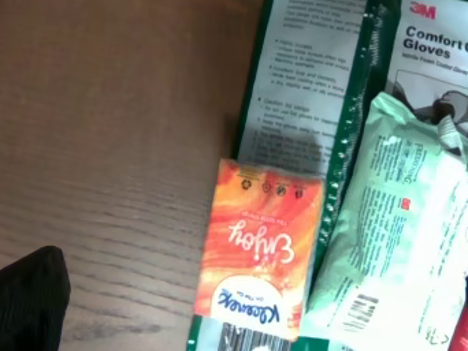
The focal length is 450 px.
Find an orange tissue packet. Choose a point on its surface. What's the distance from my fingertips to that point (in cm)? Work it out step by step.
Where the fingertips would meet: pixel (260, 274), depth: about 9.5 cm
Orange tissue packet: pixel (266, 212), depth: about 20.4 cm
Ahead = object depth - fingertip depth = 20.4 - 9.5 = 10.9 cm
Right of the fingertips: about 0.1 cm
Down from the fingertips: about 1.0 cm
Total distance = sqrt(ahead^2 + right^2 + down^2) = sqrt(10.9^2 + 0.1^2 + 1.0^2) = 10.9 cm
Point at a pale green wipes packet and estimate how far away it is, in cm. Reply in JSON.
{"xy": [430, 183], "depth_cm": 21.4}
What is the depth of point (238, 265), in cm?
20.4
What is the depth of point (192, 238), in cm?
24.5
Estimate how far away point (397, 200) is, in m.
0.21
